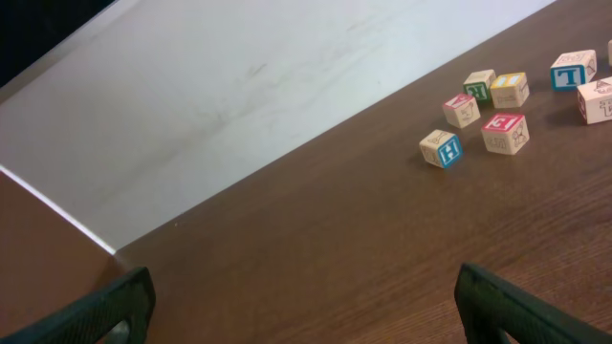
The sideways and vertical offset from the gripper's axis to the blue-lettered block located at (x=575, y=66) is 29.0 centimeters right and 2.9 centimeters up.
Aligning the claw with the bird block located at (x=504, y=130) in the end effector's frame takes 19.9 centimeters right and 2.6 centimeters down.
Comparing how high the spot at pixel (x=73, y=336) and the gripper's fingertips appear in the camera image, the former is lower.
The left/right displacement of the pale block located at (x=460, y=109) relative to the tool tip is 19.1 centimeters right.
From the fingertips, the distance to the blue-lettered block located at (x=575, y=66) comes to 40.3 centimeters.
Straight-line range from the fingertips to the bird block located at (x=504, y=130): 30.3 centimeters.
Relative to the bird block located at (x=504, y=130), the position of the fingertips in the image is lower.
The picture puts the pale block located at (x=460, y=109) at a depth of 38.5 centimeters.
